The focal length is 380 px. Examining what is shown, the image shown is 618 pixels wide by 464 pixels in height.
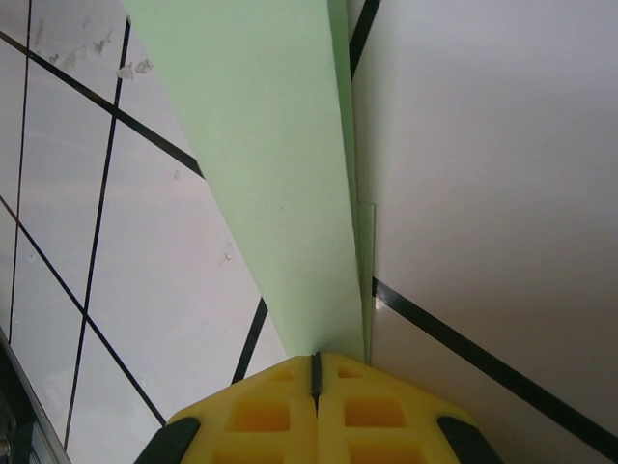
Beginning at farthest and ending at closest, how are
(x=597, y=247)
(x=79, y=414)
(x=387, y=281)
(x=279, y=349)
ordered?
(x=79, y=414) → (x=279, y=349) → (x=387, y=281) → (x=597, y=247)

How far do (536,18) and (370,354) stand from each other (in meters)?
0.072

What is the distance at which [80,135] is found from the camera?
0.561 ft

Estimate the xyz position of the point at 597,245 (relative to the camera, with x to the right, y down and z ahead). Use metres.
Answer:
(0.046, 0.001, 0.061)

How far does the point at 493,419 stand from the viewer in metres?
0.073

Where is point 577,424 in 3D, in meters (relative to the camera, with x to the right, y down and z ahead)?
(0.046, 0.032, 0.064)

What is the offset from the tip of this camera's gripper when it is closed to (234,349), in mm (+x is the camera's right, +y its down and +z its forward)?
(-25, 1, 25)

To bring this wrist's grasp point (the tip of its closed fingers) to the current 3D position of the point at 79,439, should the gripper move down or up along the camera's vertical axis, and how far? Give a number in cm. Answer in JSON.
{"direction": "down", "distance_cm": 7.6}

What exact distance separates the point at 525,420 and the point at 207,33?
10.7cm

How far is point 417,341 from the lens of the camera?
8.1 centimetres

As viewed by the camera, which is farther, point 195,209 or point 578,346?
point 195,209

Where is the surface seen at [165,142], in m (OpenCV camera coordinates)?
(-0.049, -0.032, 0.130)

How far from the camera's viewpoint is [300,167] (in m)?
0.089

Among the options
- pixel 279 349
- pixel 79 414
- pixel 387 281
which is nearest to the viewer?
pixel 387 281

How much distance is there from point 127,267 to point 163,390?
0.051m

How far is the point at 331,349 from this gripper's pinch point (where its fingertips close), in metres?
0.008

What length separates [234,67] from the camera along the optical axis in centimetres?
9.0

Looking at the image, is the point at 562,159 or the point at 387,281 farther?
the point at 387,281

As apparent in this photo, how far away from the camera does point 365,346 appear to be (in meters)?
0.089

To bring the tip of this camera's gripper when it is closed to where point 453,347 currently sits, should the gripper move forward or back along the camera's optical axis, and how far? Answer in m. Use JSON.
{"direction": "back", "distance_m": 0.017}

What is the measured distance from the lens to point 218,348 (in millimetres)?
123

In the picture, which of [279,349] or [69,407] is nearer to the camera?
[279,349]

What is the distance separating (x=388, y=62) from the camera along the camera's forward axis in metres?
0.079

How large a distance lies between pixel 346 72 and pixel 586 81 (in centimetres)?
4.4

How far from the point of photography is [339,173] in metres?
0.084

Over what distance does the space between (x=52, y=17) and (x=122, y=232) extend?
0.366 feet

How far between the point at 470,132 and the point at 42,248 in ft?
0.761
